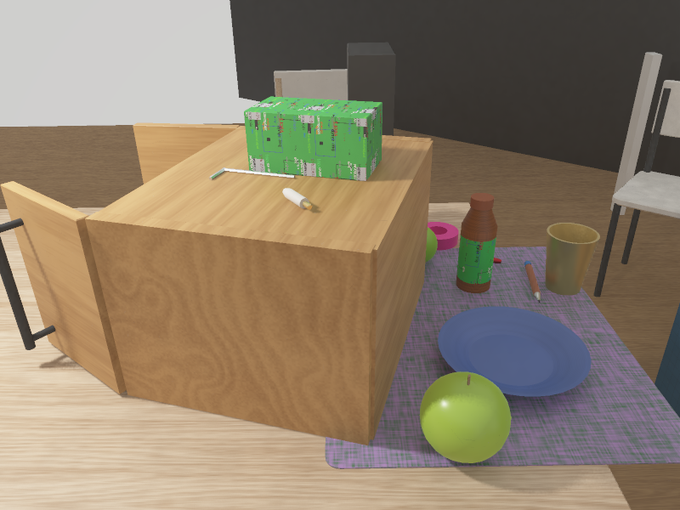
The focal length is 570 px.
**Question:** I'd like the distance from the camera to point (279, 341). Use cm. Round it. Leave out the unit.
**Answer:** 52

**Question:** which one closer to camera, the hex key @ (251, 172) or the bottle @ (477, 246)?
**Answer:** hex key

**Question:** What's the straight distance from the plate @ (515, 350) over to the bottle @ (477, 246)? Use cm. Round it. Leave out the unit.
**Answer:** 15

**Question:** What's the distance to the plate @ (515, 350) from the camera position? Use cm. Round it. Leave out the unit.
**Answer:** 67

**Question:** Where along the depth axis is point (279, 311), counting from the camera? Use cm. Round it. Leave out the unit.
**Answer:** 50

**Question:** Could you figure out which of point (196, 208) and the cup @ (569, 257) is farther away?
**Answer:** cup @ (569, 257)

**Question:** Say the depth of point (40, 274). Use cm. Round it. Leave out the unit.
**Answer:** 63

**Question:** How much distance separates the camera from point (671, 404)? Use cm. Round it. Leave out the unit.
**Answer:** 182

